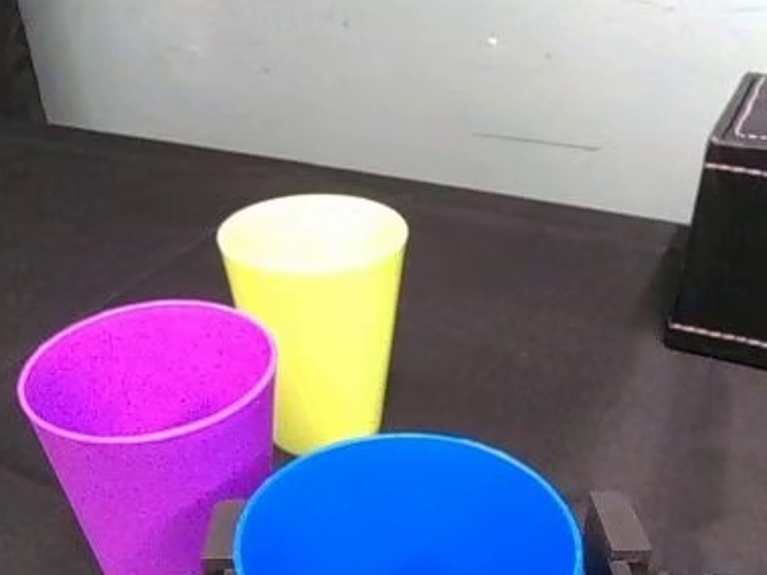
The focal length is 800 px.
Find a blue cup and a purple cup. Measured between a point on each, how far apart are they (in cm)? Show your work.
Blue cup: at (405, 557), depth ≈ 19.3 cm
Purple cup: at (148, 395), depth ≈ 24.0 cm
Difference across the image ≈ 8.3 cm
Depth difference = 24.0 − 19.3 = 4.7 cm
Total distance = √(difference across the image² + depth difference²) = √(8.3² + 4.7²) = 9.5 cm
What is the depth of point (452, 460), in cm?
18.3
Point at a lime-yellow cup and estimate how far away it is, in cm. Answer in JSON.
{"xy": [336, 329], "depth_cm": 25.4}
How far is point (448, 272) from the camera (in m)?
0.422
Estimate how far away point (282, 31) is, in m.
0.831
